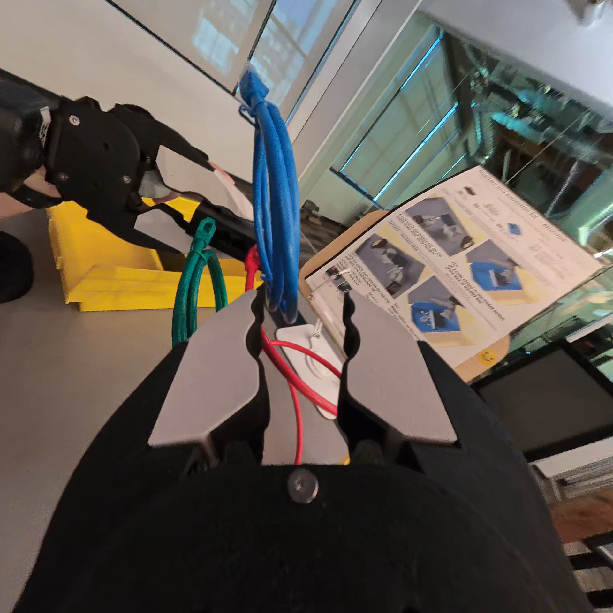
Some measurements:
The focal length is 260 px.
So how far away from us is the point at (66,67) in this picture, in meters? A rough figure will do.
Approx. 1.84 meters.
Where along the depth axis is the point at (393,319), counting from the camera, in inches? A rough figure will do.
Approx. 4 inches.
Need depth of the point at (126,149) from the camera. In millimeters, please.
Approx. 189 millimeters.
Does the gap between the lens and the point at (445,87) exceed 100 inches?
Yes.
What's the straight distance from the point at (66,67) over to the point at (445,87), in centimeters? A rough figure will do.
Approx. 484 centimeters.
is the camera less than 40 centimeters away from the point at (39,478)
Yes.
